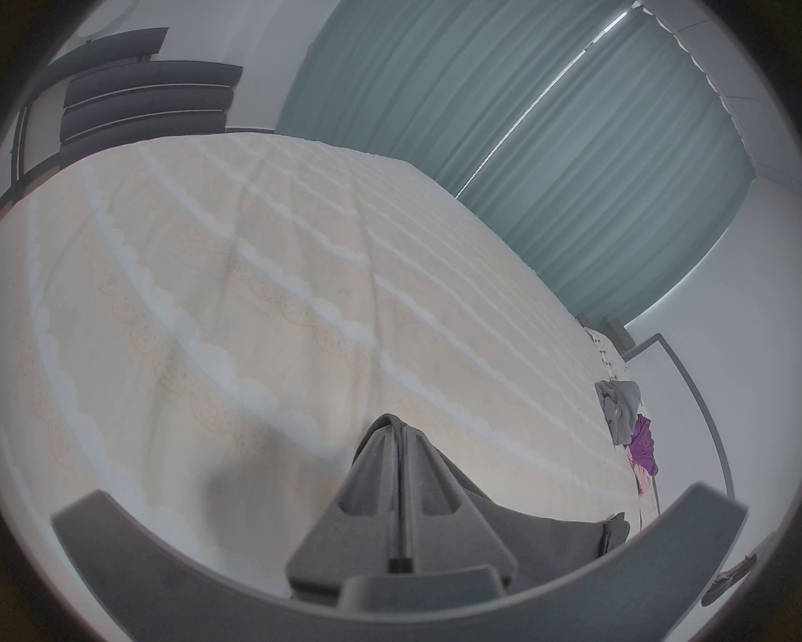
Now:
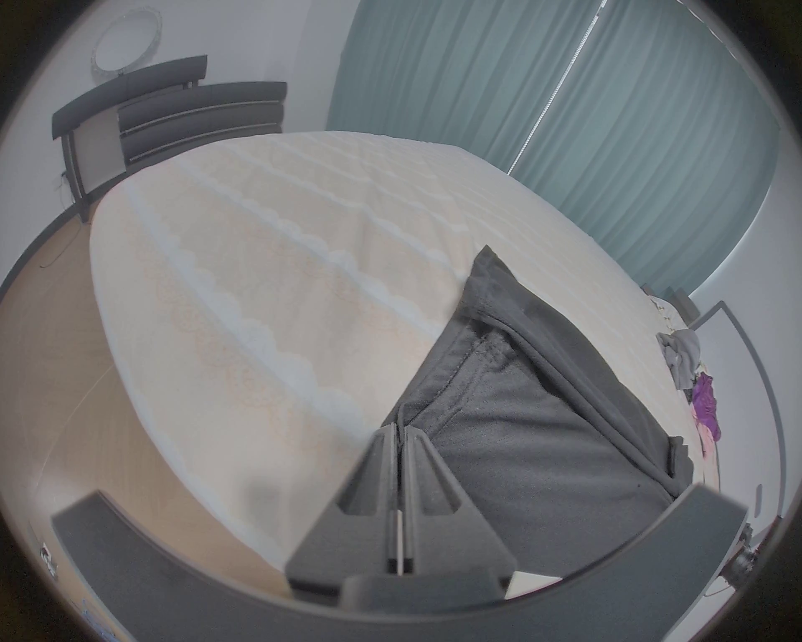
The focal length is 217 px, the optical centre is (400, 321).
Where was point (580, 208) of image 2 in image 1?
[526, 238]
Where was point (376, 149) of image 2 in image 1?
[286, 163]
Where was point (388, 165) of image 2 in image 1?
[287, 192]
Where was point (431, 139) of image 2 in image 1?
[382, 149]
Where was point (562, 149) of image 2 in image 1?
[516, 177]
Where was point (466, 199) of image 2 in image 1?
[393, 249]
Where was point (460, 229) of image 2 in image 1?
[360, 331]
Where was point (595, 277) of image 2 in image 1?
[542, 337]
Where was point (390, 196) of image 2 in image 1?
[250, 268]
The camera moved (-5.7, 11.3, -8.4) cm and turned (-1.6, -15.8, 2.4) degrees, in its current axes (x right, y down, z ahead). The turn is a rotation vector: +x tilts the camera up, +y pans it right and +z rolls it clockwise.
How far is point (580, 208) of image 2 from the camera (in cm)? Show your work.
Same point in image 1: (526, 238)
Lens distortion: too large to triangulate
Depth by eye ≈ 106.8 cm
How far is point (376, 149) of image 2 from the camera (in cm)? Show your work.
Same point in image 1: (286, 163)
Lens distortion: too large to triangulate
Depth by eye ≈ 37.6 cm
